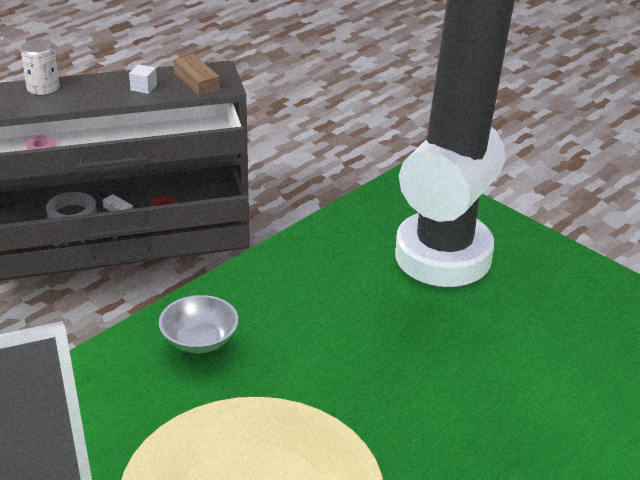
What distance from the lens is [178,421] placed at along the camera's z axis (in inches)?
42.61

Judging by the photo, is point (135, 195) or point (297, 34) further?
point (297, 34)

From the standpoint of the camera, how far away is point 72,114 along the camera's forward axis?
254.4 cm

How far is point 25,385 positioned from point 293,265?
462 millimetres

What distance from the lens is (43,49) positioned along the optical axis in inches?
100.22

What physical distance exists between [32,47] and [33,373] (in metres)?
1.784

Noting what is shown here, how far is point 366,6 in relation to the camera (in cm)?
406.1

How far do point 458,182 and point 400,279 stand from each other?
153 mm

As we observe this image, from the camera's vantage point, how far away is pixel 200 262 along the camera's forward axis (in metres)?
2.834

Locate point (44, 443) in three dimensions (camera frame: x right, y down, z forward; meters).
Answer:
(-0.226, 0.167, 0.929)

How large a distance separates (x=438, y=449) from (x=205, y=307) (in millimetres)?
302

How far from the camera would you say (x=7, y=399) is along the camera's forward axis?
904 millimetres

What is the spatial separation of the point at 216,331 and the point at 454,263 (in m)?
0.276

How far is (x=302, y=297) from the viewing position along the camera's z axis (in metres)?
1.263

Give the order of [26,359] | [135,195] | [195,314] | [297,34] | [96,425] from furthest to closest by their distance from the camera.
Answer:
[297,34], [135,195], [195,314], [96,425], [26,359]

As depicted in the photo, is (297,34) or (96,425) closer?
(96,425)

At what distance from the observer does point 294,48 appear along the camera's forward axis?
3.785 m

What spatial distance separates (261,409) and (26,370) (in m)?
0.273

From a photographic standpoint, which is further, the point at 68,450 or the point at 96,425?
the point at 96,425

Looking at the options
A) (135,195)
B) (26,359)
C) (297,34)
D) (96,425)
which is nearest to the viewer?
(26,359)

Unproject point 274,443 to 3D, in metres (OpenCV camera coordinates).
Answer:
(-0.043, 0.194, 1.078)

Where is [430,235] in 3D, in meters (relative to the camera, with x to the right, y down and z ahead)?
(0.124, -0.005, 1.274)

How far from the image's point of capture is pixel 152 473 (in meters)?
1.035
